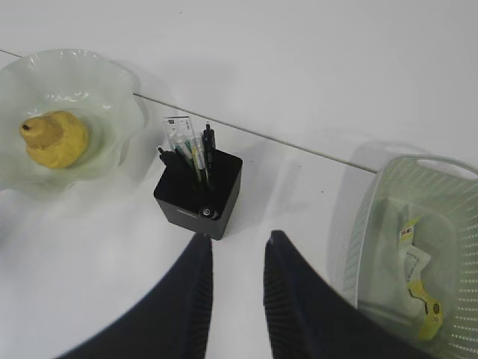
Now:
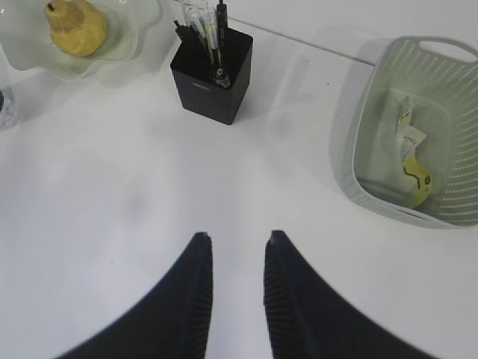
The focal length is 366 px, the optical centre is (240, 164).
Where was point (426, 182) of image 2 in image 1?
[435, 311]
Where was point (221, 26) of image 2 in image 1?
[208, 151]
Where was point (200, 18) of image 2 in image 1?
[186, 142]
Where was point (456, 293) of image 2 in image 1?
out of view
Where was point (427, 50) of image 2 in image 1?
[425, 167]
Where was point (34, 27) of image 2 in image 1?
[11, 136]
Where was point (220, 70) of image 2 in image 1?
[207, 209]
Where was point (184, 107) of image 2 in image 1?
[169, 221]
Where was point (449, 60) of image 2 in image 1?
[449, 177]
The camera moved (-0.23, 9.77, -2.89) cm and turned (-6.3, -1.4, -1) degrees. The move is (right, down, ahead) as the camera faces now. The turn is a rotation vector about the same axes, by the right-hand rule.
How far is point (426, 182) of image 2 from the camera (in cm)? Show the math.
In image 1: (435, 311)
Lens distortion: small
Without the rotation = (435, 311) rotated by (6.3, 1.4, 1) degrees = (437, 271)
Disparity in y = 271 - 182 = 89 px
Pixels from centre = 271 - 164 = 107 px
Depth = (focal length × move down - pixels from centre × move ahead) / disparity = (366 × 9.77 - 107 × (-2.89)) / 89 = (3575.82 - (-309.23)) / 89 = 3885.05 / 89 = 43.7 cm
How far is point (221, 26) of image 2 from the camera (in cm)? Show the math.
In image 1: (208, 151)
Lens distortion: small
Without the rotation = (208, 151) rotated by (6.3, 1.4, 1) degrees = (217, 110)
Disparity in y = 110 - 26 = 84 px
Pixels from centre = 110 - 164 = -54 px
Depth = (focal length × move down - pixels from centre × move ahead) / disparity = (366 × 9.77 - (-54) × (-2.89)) / 84 = (3575.82 - 156.06) / 84 = 3419.76 / 84 = 40.7 cm
